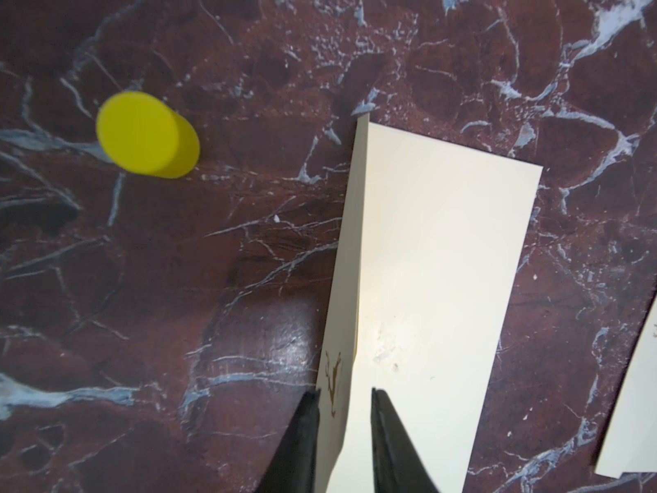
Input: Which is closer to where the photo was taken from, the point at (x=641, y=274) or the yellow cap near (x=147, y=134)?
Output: the yellow cap near (x=147, y=134)
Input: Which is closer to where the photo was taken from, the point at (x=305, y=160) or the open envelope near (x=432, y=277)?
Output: the point at (x=305, y=160)
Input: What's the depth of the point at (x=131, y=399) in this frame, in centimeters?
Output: 13.5 centimeters
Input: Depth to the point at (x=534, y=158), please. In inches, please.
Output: 5.9 inches
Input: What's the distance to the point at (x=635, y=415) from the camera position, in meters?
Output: 0.198 meters
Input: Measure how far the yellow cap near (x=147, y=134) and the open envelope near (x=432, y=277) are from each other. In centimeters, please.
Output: 14.1 centimeters
